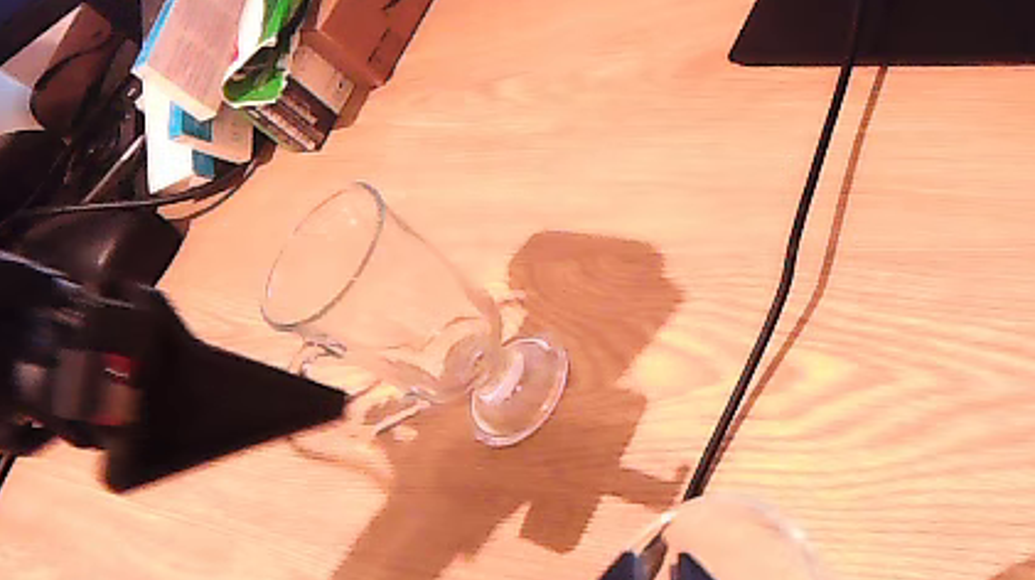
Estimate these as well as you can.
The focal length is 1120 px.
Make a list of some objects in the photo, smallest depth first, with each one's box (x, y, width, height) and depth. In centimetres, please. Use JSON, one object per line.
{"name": "clear glass mug", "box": [261, 182, 307, 265], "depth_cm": 39.4}
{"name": "brown cardboard box", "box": [32, 5, 88, 128], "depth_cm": 84.7}

